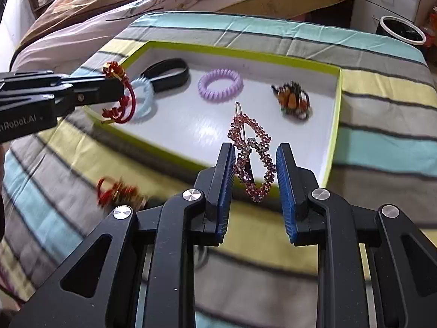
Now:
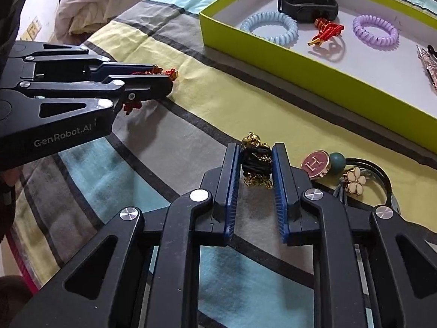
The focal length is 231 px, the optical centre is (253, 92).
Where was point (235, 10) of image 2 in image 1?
hidden
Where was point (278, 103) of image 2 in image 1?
[130, 164]
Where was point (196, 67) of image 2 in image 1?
[87, 142]
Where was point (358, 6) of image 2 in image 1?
[211, 62]
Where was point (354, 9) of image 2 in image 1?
[209, 65]
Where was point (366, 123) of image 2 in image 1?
[188, 172]
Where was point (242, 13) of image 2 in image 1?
hidden
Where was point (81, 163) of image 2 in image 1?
[32, 213]
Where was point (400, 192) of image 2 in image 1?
hidden
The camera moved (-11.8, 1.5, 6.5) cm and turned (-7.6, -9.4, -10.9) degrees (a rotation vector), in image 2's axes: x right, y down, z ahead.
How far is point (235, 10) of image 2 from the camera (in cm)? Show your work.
Match in image 1: hidden, so can't triangulate
Estimated depth ≈ 23.2 cm
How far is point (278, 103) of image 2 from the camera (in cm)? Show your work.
Match in image 1: (130, 164)
Lens distortion: too large to triangulate
Estimated depth ≈ 16.7 cm
